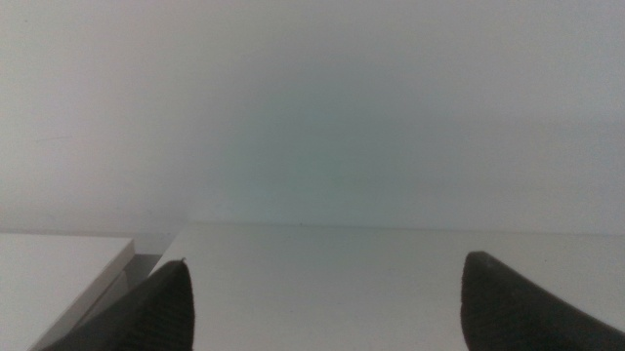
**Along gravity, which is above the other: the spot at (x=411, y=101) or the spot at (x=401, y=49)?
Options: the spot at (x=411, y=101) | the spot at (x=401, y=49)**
the spot at (x=401, y=49)

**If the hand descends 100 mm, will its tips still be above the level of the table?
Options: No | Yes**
Yes

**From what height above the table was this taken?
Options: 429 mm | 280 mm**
280 mm

